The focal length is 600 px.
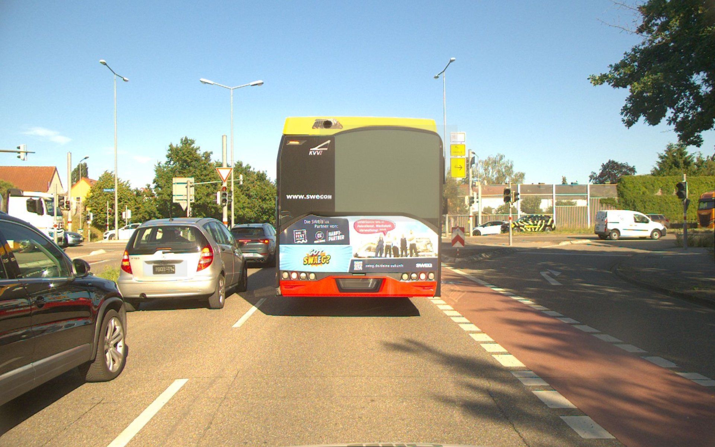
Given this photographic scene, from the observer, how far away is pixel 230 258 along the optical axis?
11315 mm

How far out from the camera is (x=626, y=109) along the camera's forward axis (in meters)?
14.7

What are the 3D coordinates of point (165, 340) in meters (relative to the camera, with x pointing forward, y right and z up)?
(8.04, -2.65, -1.54)

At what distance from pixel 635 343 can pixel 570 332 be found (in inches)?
38.5

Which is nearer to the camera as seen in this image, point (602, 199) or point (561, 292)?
point (561, 292)

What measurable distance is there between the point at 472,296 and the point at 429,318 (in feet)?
10.2

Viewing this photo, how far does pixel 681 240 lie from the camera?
102 feet

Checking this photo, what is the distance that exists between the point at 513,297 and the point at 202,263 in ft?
20.6

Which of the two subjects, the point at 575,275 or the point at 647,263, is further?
the point at 647,263

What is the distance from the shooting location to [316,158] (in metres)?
9.01

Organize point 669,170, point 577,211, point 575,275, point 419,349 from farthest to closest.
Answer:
point 669,170 → point 577,211 → point 575,275 → point 419,349

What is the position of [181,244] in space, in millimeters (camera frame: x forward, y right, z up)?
(10419, -3143, -400)

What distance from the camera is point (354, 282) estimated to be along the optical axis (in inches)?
362

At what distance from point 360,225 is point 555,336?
129 inches

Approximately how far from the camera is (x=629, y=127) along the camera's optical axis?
1539cm

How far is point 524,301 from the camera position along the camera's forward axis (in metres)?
11.7

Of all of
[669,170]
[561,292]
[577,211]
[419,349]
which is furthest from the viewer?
[669,170]

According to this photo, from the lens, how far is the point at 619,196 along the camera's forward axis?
66.4m

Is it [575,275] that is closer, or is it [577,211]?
[575,275]

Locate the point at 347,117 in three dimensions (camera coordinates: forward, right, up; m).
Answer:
(9.20, -0.24, 1.49)

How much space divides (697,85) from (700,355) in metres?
9.74

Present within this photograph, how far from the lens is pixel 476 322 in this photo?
925 centimetres

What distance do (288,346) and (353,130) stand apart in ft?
10.9
